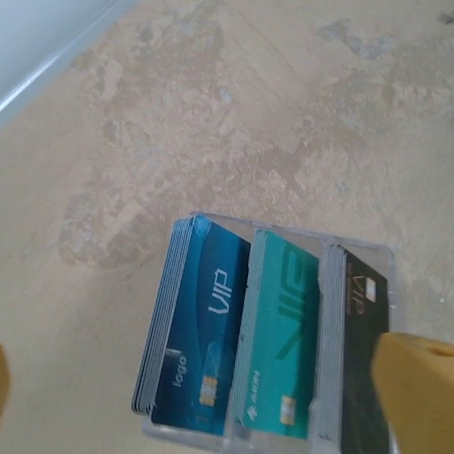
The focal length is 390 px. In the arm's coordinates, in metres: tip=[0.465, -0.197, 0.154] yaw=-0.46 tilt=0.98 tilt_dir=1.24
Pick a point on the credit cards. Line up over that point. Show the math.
Credit cards: pixel (208, 323)
Where the gripper would land: (223, 387)
Error right in the picture ≈ -0.005 m
Error up in the picture ≈ 0.026 m
Picture right, in the arm's axes = (cos(yaw), sin(yaw)) = (cos(-0.46), sin(-0.46)) = (0.896, -0.444)
Picture up, in the arm's axes = (-sin(yaw), cos(yaw)) = (0.444, 0.896)
Move = error right × picture right + error up × picture up = -0.005 × (0.896, -0.444) + 0.026 × (0.444, 0.896) = (0.007, 0.026) m
Target = tip + move = (0.465, -0.197) + (0.007, 0.026) = (0.472, -0.171) m
Distance to move = √(0.007² + 0.026²) = 0.027 m
Lined up before moving (within 0.02 m)? 0.027 ≥ 0.02, so no
